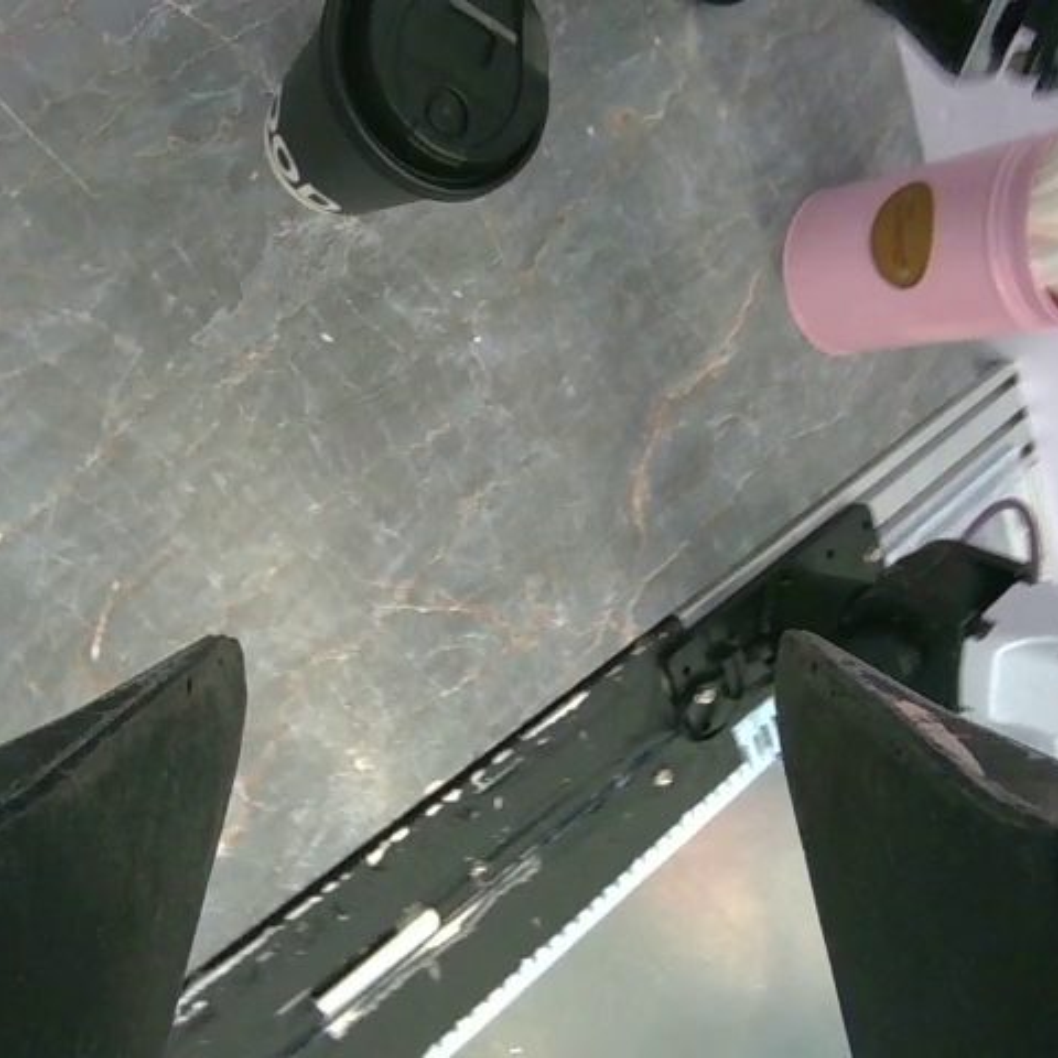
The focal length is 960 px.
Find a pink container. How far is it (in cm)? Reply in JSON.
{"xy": [909, 270], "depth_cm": 52.3}
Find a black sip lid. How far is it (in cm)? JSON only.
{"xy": [441, 56], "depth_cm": 32.3}
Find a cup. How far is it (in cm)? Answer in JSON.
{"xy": [408, 109], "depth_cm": 31.8}
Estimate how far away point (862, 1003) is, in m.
0.112
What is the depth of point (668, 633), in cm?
56.5
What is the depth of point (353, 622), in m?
0.455
